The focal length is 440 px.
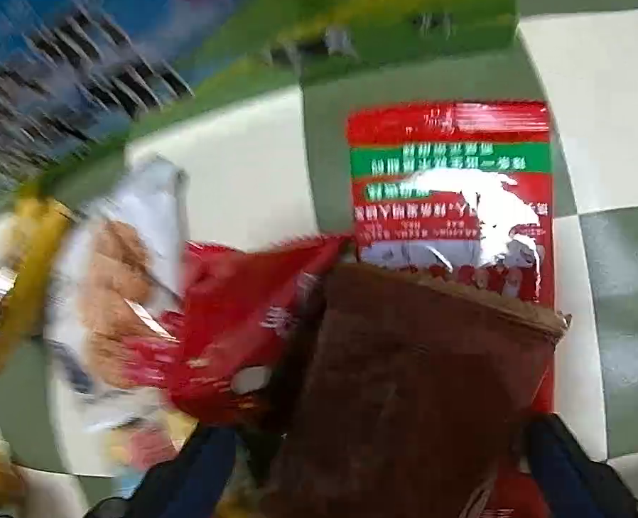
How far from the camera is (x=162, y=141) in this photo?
6.56 inches

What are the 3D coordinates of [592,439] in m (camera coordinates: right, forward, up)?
(0.074, 0.097, -0.050)

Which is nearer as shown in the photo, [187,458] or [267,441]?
[187,458]

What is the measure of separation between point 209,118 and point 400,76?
7.2cm

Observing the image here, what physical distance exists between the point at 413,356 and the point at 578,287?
0.169 feet

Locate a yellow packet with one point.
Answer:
(28, 273)

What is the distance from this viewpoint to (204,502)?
8.3 cm

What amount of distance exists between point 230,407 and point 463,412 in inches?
2.58

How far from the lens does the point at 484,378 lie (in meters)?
0.093

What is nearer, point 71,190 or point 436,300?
point 436,300

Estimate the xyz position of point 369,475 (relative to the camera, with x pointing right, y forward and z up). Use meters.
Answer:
(0.011, 0.099, -0.053)

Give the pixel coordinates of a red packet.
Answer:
[455,190]

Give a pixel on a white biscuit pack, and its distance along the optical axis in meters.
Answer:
(121, 273), 0.145 meters

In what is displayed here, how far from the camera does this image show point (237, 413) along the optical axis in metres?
0.120

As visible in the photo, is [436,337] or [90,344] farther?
[90,344]

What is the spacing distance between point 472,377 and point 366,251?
0.145 feet

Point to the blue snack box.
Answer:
[170, 13]

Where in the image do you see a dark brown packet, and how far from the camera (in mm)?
(406, 423), 97 mm

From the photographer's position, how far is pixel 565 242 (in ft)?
0.353

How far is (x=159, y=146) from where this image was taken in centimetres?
16.7

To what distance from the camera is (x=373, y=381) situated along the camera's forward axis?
0.333 feet

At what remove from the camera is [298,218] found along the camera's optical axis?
0.449 ft
